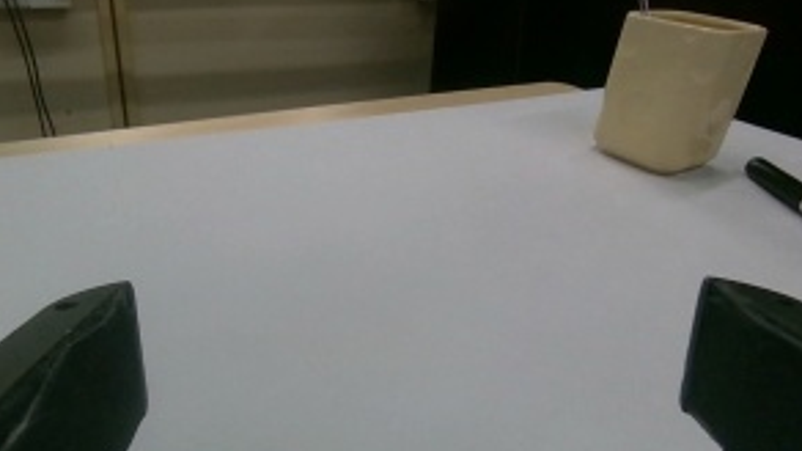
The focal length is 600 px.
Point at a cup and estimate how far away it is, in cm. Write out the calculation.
Location: (688, 53)
Edge pixels: (610, 66), (735, 108)
Size in pixels = √((735 − 610)² + (108 − 66)²) = 132 px
True size ≈ 9.8 cm
Distance from the camera = focal length × true size ÷ size in pixels = 600 × 9.8 ÷ 132 = 44.5 cm
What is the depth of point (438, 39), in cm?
147.2
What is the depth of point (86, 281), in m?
0.281
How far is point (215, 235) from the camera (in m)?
0.329
